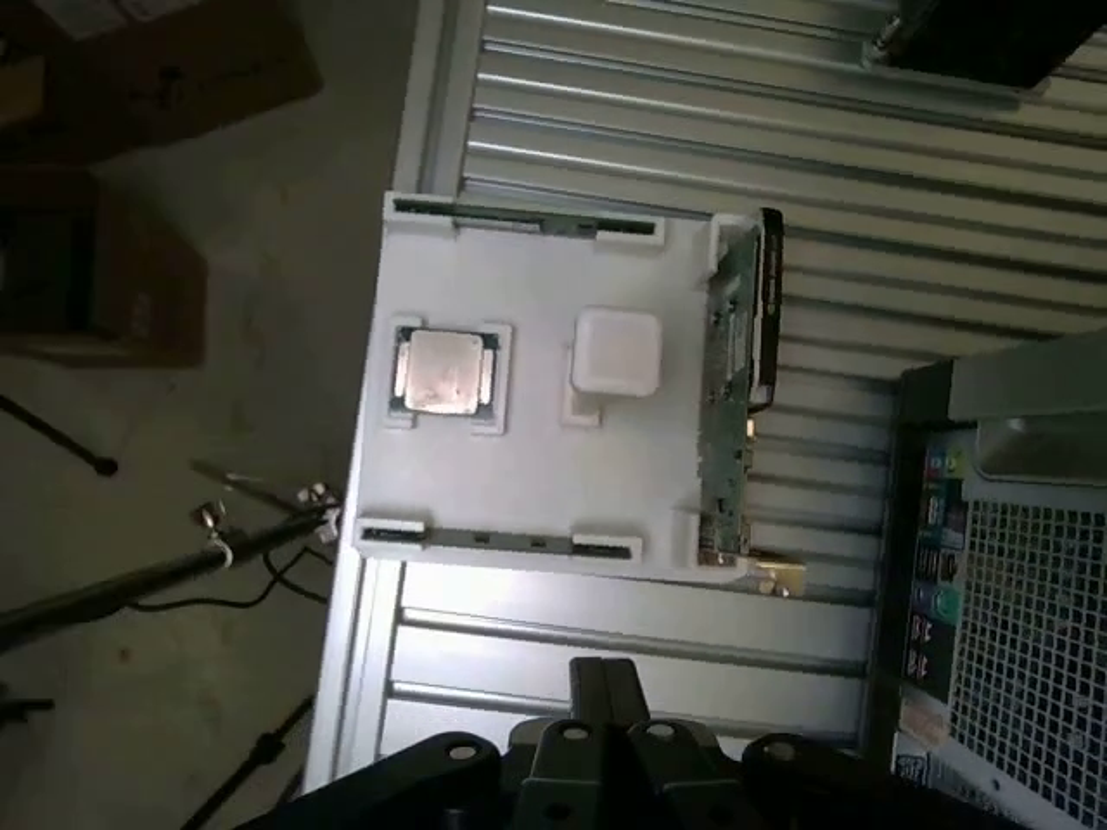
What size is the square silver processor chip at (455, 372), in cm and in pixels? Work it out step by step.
Actual span: about 4.9 cm
Edge pixels: (397, 368), (491, 376)
Span in pixels = sqrt((491 - 397)^2 + (376 - 368)^2) = 94 px
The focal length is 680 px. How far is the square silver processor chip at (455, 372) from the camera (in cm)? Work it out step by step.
Distance from the camera = focal length * actual span / span in pixels = 680 * 4.9 / 94 = 35.4 cm
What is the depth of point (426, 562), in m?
0.36
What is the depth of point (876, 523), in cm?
37.5
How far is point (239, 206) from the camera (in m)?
1.22
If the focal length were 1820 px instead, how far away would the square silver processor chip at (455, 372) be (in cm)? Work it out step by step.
Distance from the camera = focal length * actual span / span in pixels = 1820 * 4.9 / 94 = 94.9 cm
